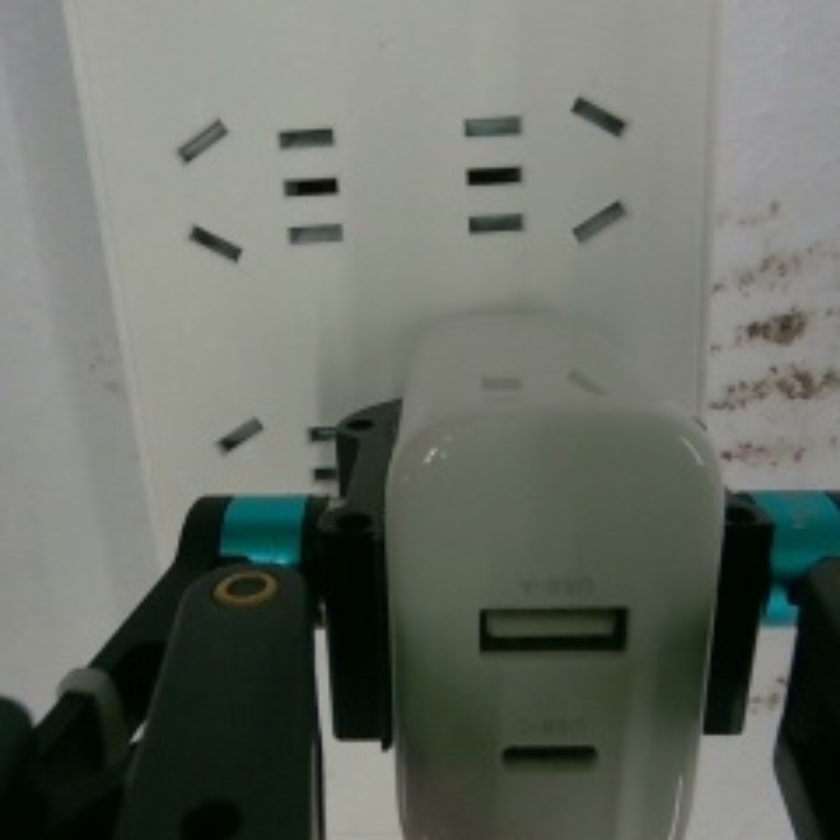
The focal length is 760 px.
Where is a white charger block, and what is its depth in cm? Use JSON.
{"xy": [554, 484], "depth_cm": 6.7}
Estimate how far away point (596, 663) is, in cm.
7.3
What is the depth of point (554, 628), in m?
0.072
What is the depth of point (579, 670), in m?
0.073
